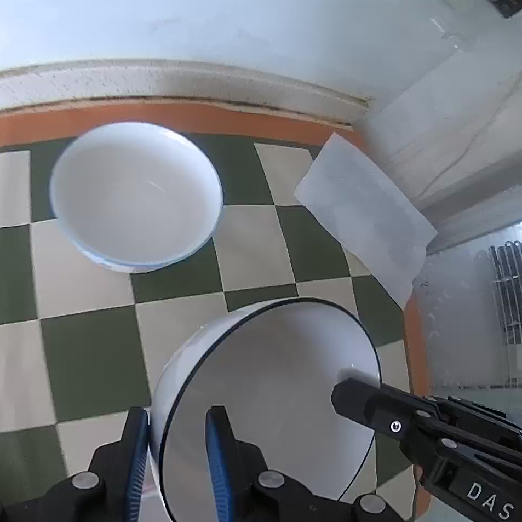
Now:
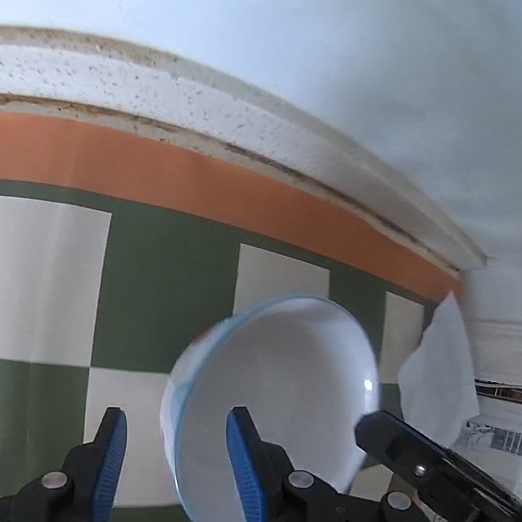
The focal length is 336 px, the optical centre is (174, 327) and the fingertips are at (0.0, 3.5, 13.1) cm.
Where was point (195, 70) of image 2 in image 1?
[47, 67]
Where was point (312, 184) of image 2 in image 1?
[158, 98]
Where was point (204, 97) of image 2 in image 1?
[58, 78]
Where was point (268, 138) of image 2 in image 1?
[107, 83]
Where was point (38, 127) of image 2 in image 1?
out of view
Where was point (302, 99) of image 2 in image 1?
[109, 52]
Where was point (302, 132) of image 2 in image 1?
[119, 69]
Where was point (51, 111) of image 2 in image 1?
out of view
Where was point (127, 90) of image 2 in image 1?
[21, 92]
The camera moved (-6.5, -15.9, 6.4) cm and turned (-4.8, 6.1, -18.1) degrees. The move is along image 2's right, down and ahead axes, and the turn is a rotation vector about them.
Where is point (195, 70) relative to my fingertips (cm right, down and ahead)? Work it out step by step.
In image 1: (47, 67)
Lens distortion: too large to triangulate
Depth ≈ 12.7 cm
Right of the camera ≈ 1.0 cm
Down from the camera ≈ -12.4 cm
From the fingertips = (right, down, depth) - fingertips = (1.0, -12.4, 12.7) - (0.0, 3.5, 13.1) = (1.0, -15.9, -0.4) cm
Is that point where the fingertips would close? no
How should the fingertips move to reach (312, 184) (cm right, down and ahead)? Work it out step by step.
In image 1: (158, 98)
Lens distortion: too large to triangulate
Depth ≈ 20.7 cm
Right of the camera ≈ 9.7 cm
Down from the camera ≈ -10.0 cm
From the fingertips = (right, down, depth) - fingertips = (9.7, -10.0, 20.7) - (0.0, 3.5, 13.1) = (9.7, -13.5, 7.6) cm
Is that point where the fingertips would close? no
